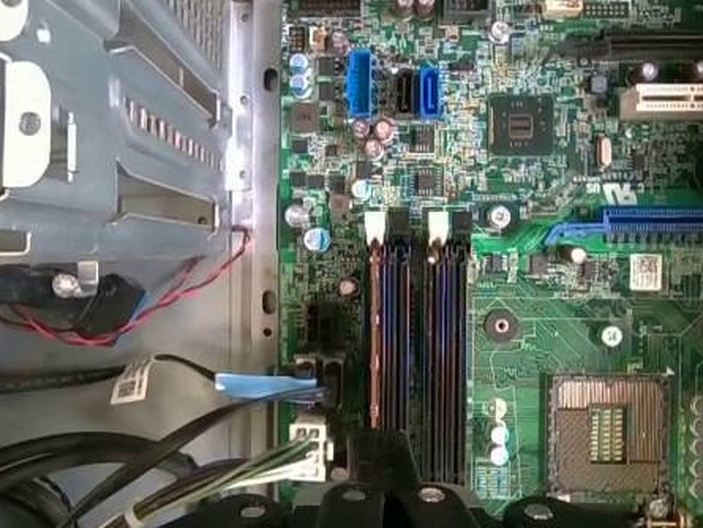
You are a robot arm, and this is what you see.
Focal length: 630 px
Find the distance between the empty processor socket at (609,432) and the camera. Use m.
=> About 0.226 metres.
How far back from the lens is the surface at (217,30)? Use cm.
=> About 21.1 centimetres.
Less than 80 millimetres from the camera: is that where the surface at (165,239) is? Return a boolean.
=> False
